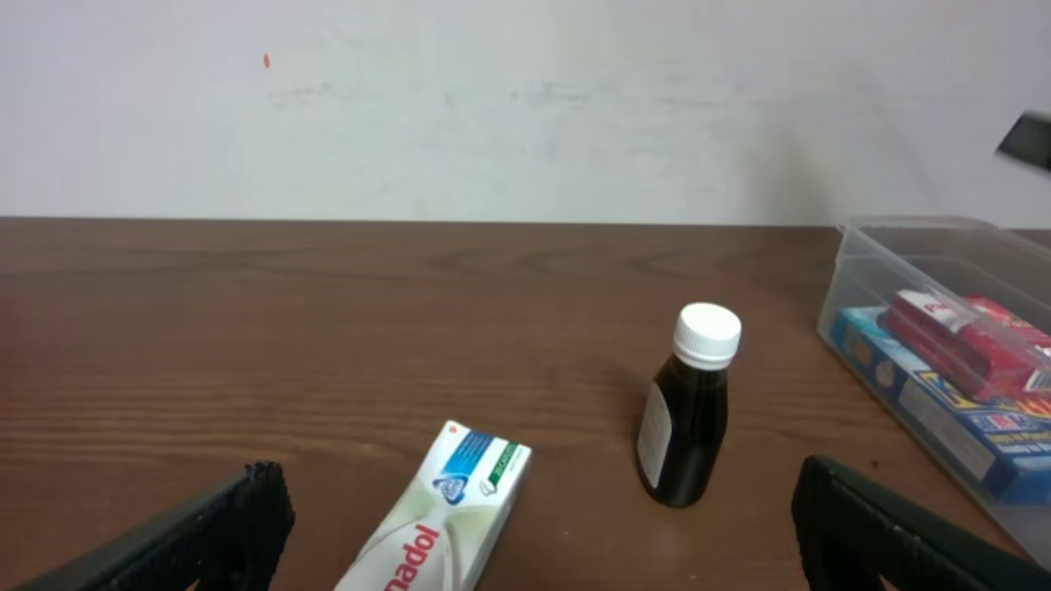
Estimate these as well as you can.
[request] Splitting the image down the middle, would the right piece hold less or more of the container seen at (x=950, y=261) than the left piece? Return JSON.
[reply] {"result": "more"}
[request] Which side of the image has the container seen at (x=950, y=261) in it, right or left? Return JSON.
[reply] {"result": "right"}
